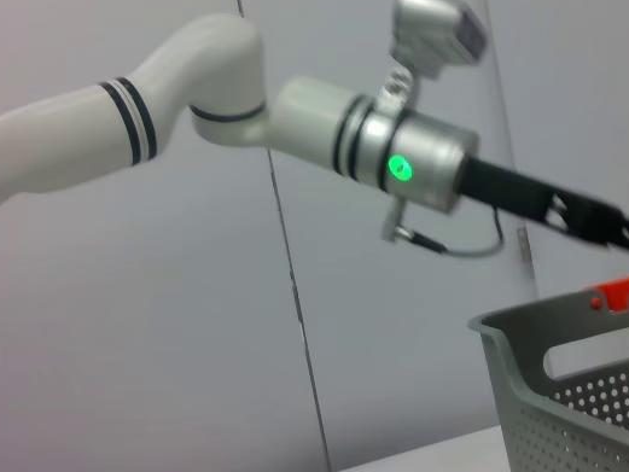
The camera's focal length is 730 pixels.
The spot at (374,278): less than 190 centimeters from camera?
yes
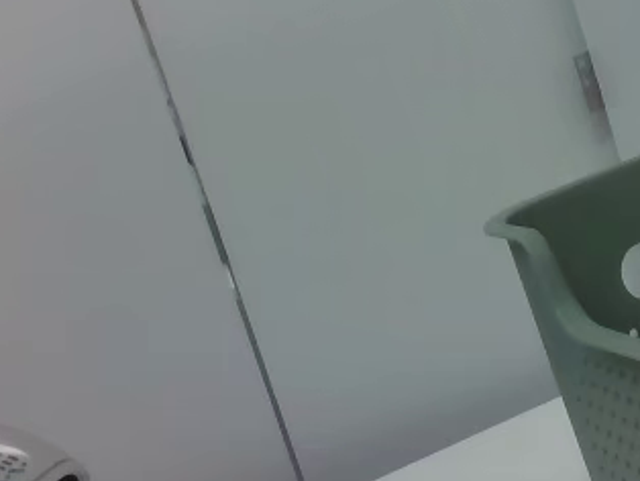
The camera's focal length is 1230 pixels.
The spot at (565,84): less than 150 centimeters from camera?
yes
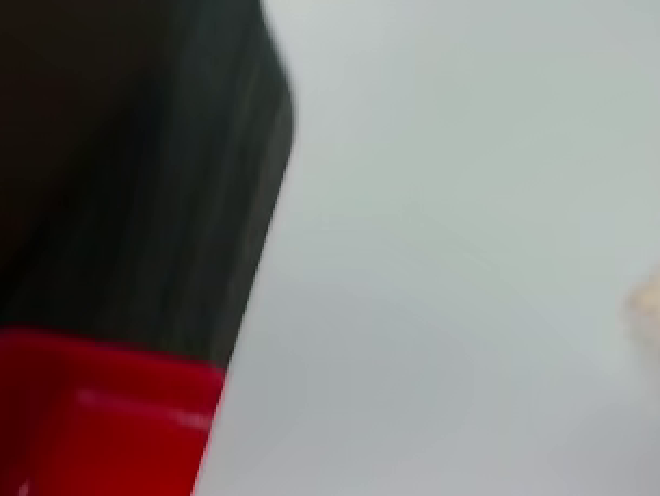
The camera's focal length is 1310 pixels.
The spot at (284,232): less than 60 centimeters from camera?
yes
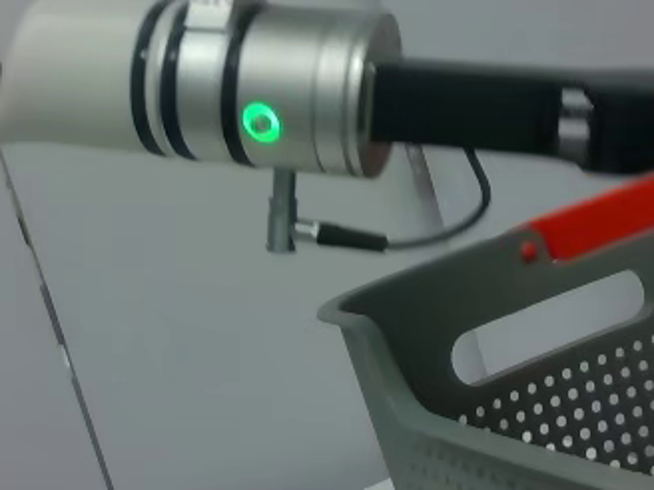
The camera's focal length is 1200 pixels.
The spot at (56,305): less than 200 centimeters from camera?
yes
